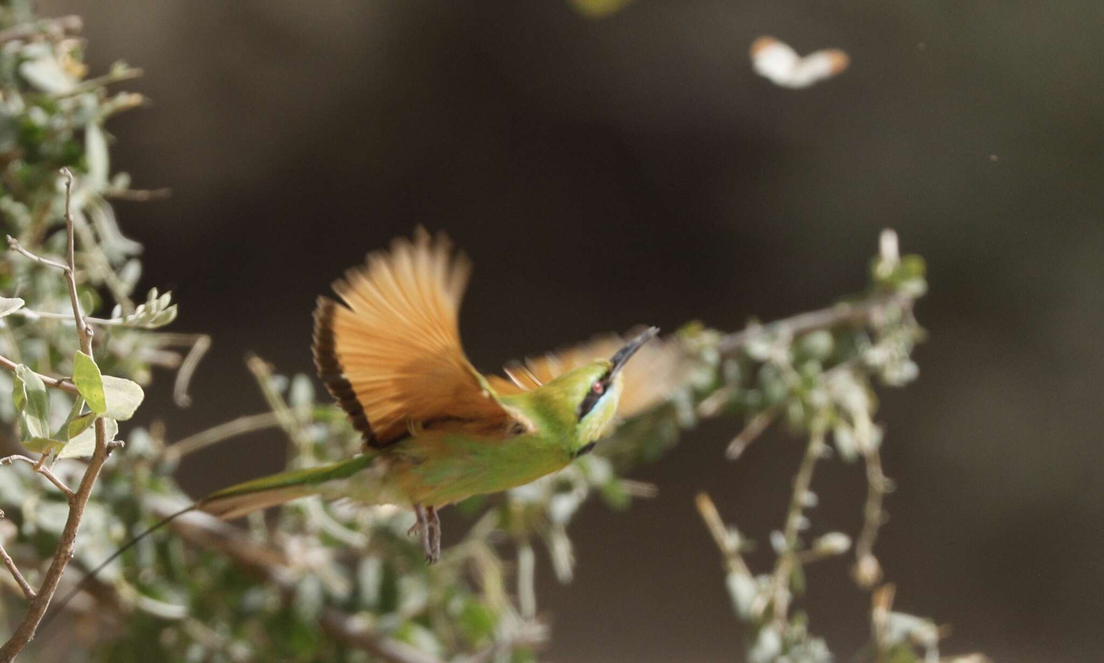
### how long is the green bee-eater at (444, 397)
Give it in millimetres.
230 millimetres.

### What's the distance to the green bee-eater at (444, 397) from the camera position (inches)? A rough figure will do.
22 inches.

